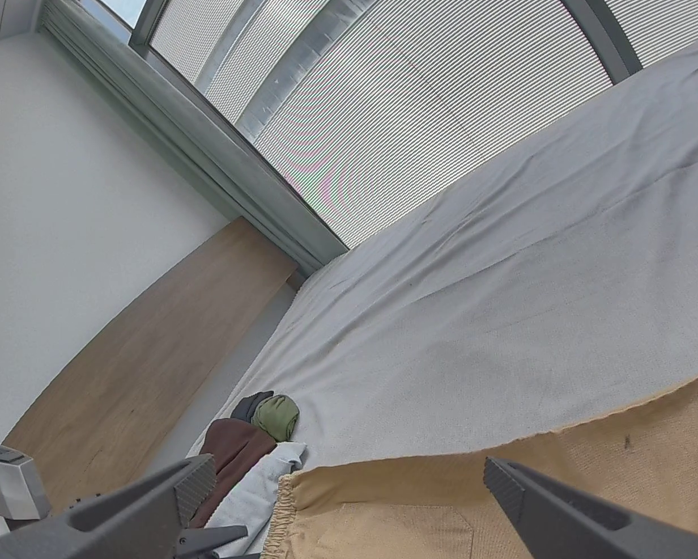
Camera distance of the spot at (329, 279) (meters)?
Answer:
1.17 m
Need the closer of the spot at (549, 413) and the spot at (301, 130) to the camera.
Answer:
The spot at (549, 413)
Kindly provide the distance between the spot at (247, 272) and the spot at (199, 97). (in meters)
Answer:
0.94 m
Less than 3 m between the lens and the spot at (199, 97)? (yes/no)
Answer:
Yes
